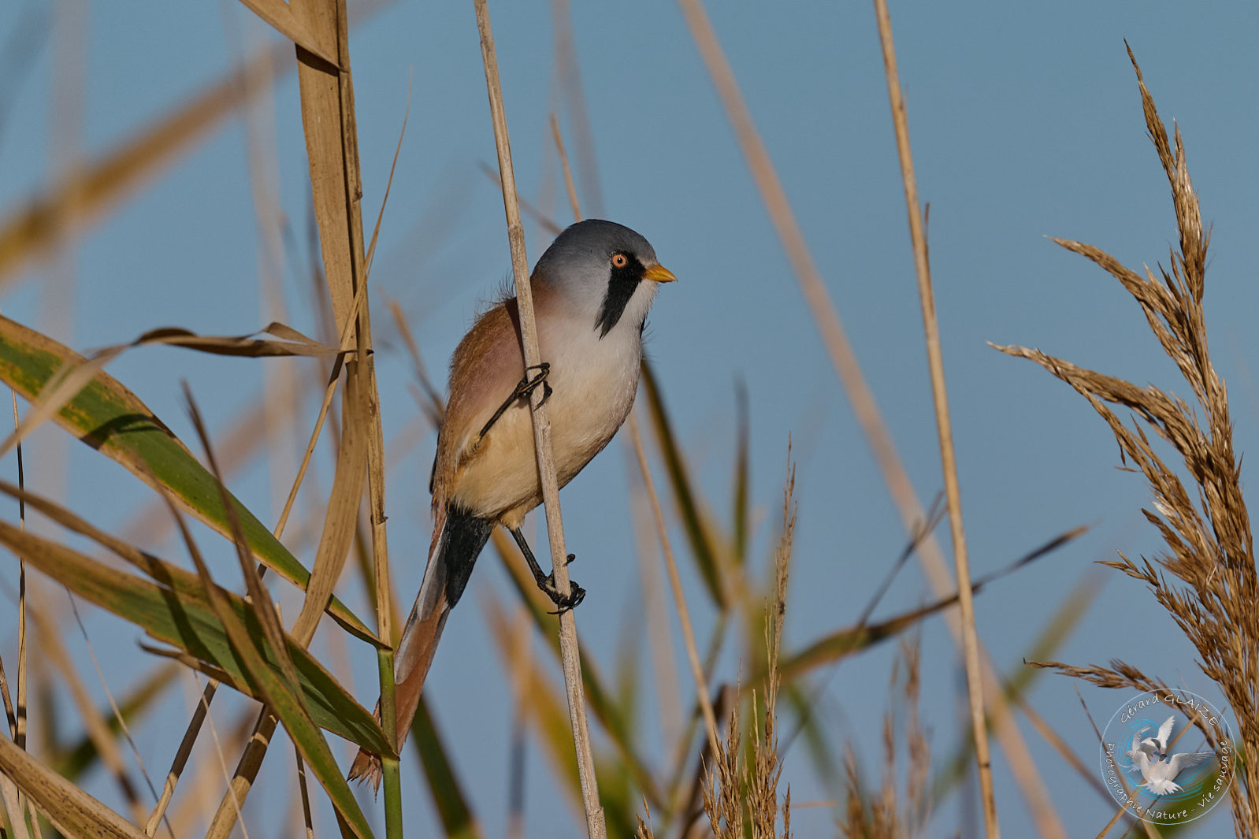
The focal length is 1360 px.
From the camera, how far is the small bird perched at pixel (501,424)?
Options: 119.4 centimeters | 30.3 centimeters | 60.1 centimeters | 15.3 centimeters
30.3 centimeters
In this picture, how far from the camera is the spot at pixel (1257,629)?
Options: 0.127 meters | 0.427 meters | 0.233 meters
0.233 meters
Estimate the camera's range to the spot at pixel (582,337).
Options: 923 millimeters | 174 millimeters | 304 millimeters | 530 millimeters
304 millimeters
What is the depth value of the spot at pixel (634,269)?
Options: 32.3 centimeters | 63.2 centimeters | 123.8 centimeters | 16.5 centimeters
32.3 centimeters
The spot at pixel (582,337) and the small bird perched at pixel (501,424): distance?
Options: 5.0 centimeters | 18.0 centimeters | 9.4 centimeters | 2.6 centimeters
2.6 centimeters
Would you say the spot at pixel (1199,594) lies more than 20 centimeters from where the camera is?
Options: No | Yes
Yes
